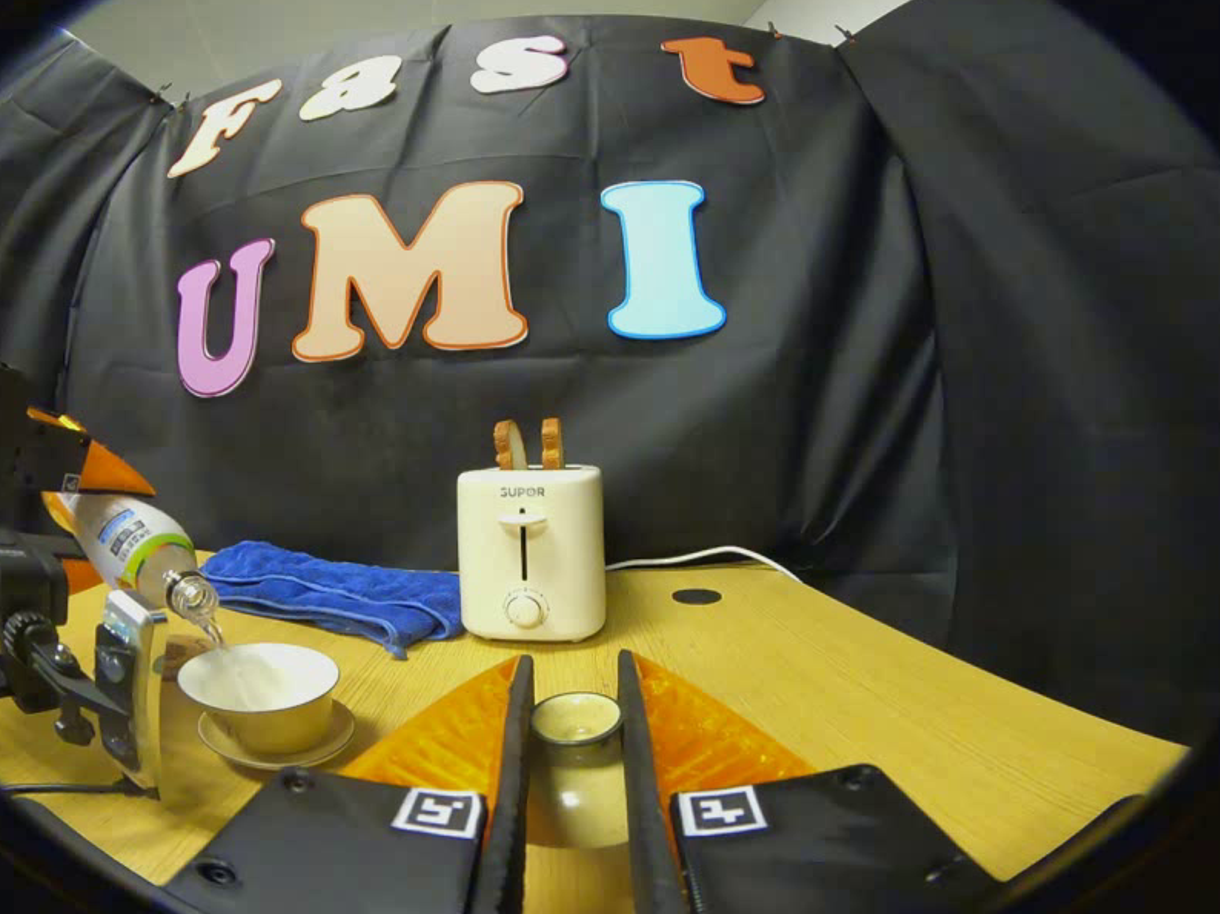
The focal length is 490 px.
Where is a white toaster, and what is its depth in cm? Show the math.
Location: (527, 509)
Opposite edges: (458, 555), (602, 551)
Size in pixels = sqrt((602 - 458)**2 + (555 - 551)**2) = 144 px
True size ~ 13.2 cm
Depth = focal length * true size / size in pixels = 490 * 13.2 / 144 = 44.9 cm
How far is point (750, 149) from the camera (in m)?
0.783
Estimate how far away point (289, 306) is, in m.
0.780
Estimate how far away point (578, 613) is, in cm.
42.2
